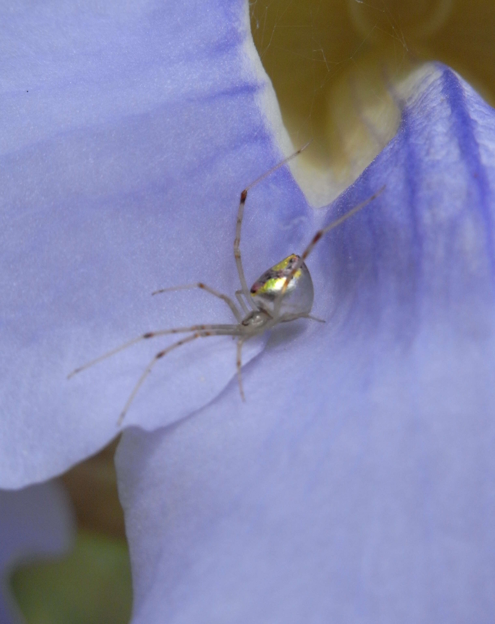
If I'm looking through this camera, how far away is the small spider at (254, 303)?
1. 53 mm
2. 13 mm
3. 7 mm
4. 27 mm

1.

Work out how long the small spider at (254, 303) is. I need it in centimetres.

1.5 cm

